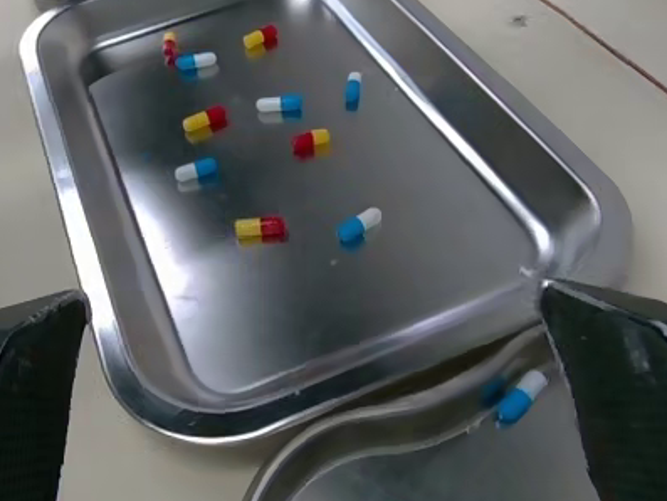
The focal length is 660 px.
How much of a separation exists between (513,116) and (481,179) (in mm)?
30

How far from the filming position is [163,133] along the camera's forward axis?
0.340m

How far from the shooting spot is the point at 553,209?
284 millimetres

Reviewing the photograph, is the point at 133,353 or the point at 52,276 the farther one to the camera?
the point at 52,276

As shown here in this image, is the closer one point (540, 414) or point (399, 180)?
point (540, 414)

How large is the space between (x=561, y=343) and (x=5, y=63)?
39.1 centimetres

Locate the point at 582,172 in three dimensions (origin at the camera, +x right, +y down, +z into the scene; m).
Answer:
(0.099, -0.031, 0.277)

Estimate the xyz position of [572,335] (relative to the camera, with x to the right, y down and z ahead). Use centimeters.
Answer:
(3.3, 1.2, 9.6)

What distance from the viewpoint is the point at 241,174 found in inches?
12.55

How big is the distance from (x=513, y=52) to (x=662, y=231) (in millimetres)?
133

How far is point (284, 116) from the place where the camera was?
344 mm

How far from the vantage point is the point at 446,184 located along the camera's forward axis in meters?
0.309

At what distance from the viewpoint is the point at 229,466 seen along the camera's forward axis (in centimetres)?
22.2

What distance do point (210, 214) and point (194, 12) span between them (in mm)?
173

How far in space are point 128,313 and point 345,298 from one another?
8.8 centimetres

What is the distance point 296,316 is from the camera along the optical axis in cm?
26.6

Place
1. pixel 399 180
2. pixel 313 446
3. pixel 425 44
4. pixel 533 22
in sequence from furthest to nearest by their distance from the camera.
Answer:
pixel 533 22 → pixel 425 44 → pixel 399 180 → pixel 313 446

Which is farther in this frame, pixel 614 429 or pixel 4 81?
pixel 4 81

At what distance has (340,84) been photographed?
0.359 meters

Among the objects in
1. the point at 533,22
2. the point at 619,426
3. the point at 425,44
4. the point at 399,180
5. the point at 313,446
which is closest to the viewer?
the point at 619,426

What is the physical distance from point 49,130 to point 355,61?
0.555ft

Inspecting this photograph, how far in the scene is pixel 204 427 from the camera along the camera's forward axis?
21.2 centimetres

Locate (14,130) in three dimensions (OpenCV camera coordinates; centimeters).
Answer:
(-17.5, -6.7, 34.3)
